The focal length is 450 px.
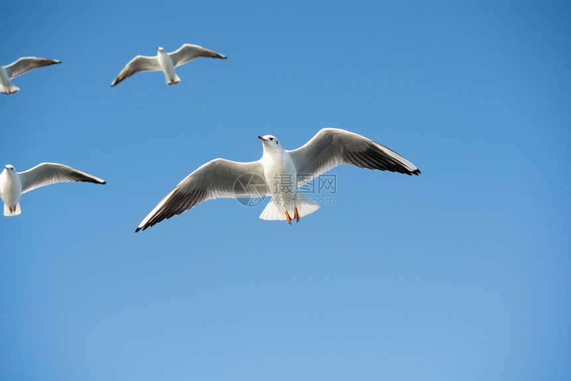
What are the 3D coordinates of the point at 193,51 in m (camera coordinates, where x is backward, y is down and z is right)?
(-11.42, -3.54, -2.34)

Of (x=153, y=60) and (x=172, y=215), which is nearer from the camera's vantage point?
(x=172, y=215)

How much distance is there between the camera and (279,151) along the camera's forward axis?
626 centimetres

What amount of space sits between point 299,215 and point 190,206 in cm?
164

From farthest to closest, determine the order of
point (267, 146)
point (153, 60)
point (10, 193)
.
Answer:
point (153, 60)
point (10, 193)
point (267, 146)

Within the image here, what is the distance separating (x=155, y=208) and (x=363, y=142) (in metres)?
3.22

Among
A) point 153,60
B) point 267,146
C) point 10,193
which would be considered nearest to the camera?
point 267,146

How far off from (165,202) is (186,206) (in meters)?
0.31

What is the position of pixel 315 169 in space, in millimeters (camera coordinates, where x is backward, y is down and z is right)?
(-6859, -320, 452)

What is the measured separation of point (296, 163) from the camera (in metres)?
6.68

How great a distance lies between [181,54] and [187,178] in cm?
614

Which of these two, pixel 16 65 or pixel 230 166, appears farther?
pixel 16 65

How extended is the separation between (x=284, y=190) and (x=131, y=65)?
7.38m

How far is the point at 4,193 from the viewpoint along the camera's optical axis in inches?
345

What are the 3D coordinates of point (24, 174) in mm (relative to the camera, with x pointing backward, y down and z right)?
(-9008, -327, -5232)

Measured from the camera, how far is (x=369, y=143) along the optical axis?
6562mm

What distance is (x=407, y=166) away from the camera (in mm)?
6551

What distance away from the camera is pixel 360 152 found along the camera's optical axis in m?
6.71

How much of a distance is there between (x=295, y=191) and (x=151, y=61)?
7.21 m

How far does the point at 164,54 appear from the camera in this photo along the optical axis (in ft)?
37.1

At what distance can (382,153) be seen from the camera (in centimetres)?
659

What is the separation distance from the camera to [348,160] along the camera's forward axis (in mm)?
6785

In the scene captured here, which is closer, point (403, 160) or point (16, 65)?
point (403, 160)
